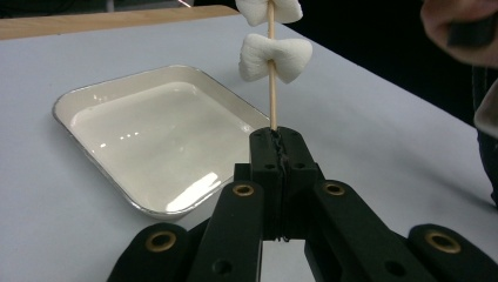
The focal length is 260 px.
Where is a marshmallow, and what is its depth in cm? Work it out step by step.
Position in the image: (289, 52)
Endpoints: (239, 56), (307, 63)
Span in pixels = √((307 - 239)² + (63 - 56)²) = 68 px
Actual span ≈ 4.4 cm
Distance from the camera = focal length · actual span / span in pixels = 260 · 4.4 / 68 = 16.8 cm
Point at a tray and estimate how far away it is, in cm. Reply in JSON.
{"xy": [160, 126], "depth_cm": 23.5}
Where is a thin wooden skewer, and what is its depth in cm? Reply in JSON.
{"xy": [271, 71], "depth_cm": 16.5}
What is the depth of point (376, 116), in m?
0.360
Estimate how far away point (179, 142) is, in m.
0.226
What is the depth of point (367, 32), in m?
0.753
